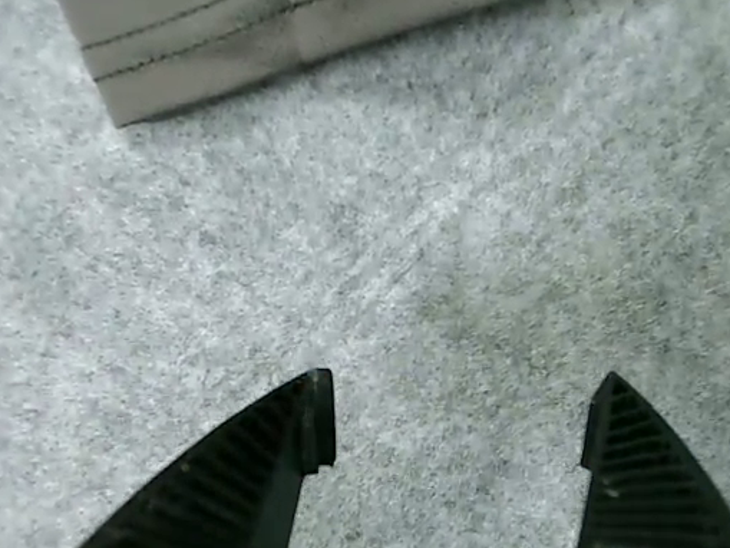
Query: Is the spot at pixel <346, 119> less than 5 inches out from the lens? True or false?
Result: False
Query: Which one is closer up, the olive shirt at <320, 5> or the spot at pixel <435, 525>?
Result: The olive shirt at <320, 5>
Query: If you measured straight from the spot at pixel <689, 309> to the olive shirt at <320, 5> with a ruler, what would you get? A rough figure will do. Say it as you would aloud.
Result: Five inches
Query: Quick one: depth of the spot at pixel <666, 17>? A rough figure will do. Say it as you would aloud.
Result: Six inches
